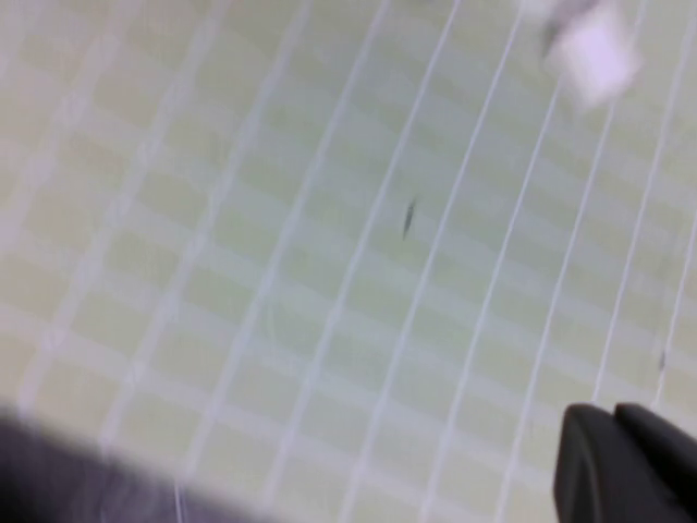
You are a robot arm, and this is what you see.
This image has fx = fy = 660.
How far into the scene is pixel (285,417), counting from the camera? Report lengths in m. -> 0.407
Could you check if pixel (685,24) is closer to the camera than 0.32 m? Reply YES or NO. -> NO
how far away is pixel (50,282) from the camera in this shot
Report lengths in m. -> 0.384
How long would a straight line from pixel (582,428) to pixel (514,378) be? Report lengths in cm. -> 36.2
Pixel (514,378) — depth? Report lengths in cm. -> 45.6
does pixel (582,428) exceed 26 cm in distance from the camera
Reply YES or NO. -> NO
